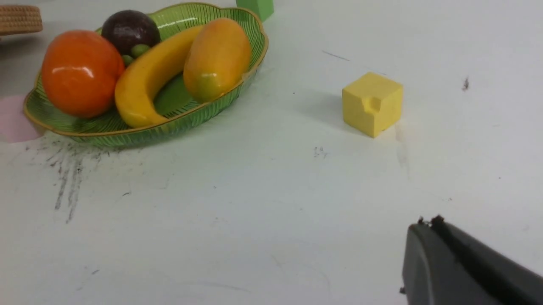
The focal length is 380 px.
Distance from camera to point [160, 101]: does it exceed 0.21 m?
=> Yes.
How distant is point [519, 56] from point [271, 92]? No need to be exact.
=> 0.24 m.
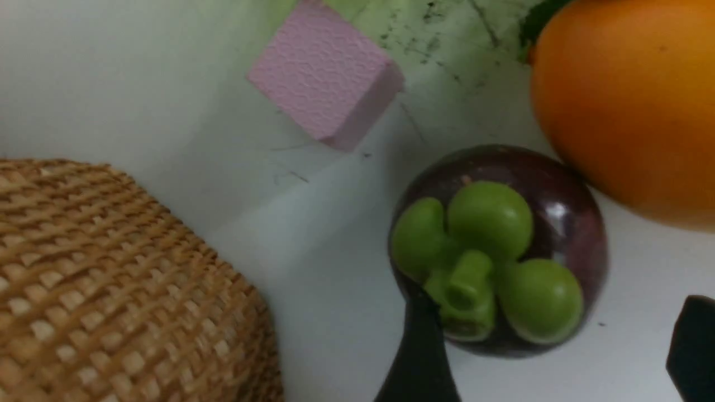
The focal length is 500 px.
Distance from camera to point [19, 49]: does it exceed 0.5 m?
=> No.
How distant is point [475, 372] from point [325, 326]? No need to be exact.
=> 0.05 m.
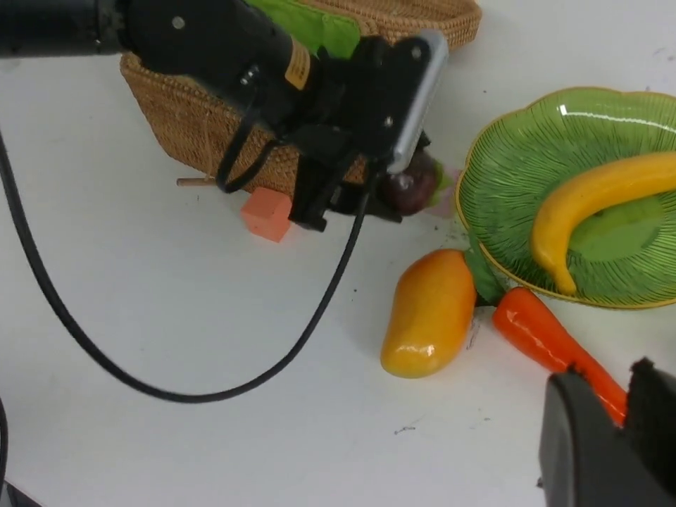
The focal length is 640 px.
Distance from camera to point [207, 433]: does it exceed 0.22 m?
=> Yes.
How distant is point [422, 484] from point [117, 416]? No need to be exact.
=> 0.27 m.
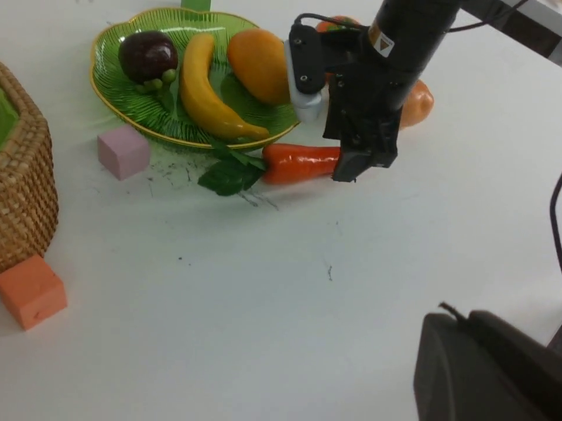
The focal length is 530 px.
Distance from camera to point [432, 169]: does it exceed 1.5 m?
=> No.
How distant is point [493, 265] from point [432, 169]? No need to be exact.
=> 0.13 m.
